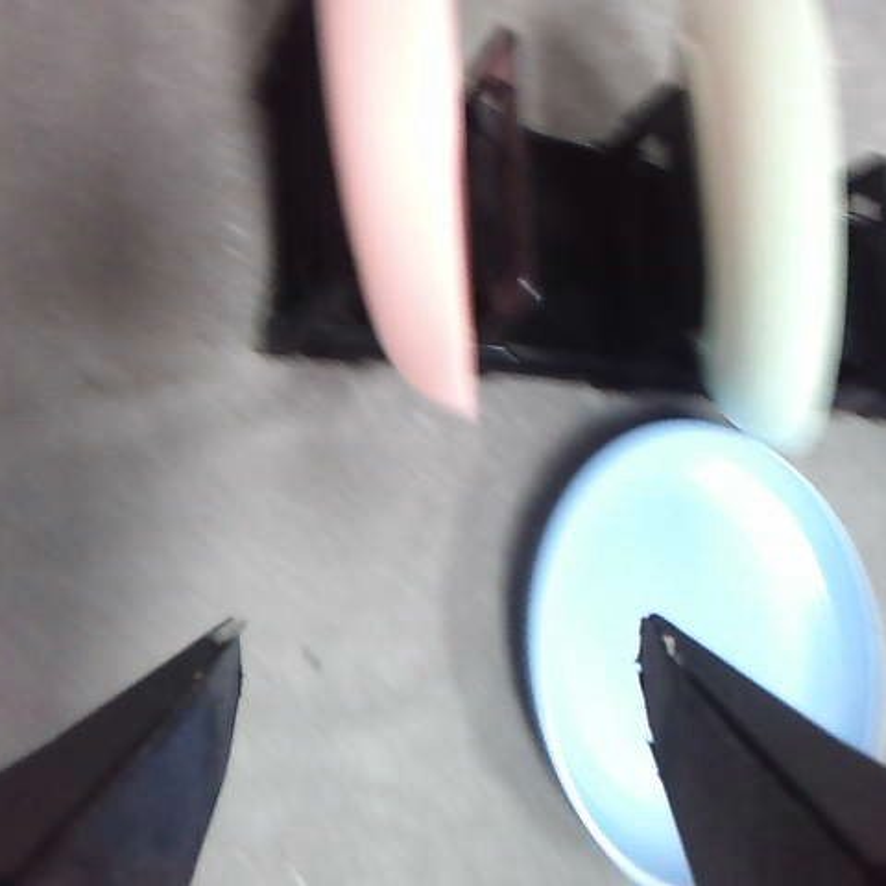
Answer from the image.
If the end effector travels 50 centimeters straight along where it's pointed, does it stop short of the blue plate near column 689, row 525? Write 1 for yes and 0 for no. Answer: 0
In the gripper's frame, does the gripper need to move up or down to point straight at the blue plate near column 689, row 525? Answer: down
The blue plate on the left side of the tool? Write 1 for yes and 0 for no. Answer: 0
